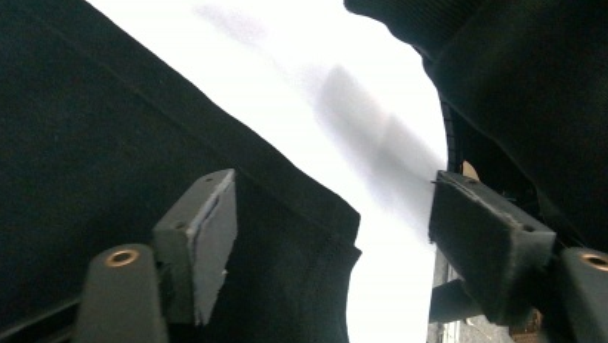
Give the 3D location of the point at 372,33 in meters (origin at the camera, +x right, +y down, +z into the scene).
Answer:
(0.062, -0.125, 0.290)

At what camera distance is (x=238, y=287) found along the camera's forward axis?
13.1cm

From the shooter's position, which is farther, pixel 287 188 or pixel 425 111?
pixel 425 111

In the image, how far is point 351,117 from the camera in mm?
224

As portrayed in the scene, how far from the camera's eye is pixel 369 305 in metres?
0.17

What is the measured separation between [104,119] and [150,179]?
1.20 inches

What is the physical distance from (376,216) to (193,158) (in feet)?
0.38

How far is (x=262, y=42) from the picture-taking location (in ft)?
0.67

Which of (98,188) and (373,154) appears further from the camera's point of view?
(373,154)

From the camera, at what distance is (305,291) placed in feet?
0.49

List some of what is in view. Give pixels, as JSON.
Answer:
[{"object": "dark sleeve", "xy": [525, 83]}]

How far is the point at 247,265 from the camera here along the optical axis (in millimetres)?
137

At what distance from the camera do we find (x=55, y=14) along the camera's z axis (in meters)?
0.14

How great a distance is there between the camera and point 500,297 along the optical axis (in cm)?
6.9

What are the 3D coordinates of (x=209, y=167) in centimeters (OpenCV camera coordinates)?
(-4.2, -0.2, 14.4)

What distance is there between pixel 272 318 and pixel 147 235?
6.1cm

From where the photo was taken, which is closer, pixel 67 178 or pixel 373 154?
pixel 67 178

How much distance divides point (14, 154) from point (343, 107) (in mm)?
175
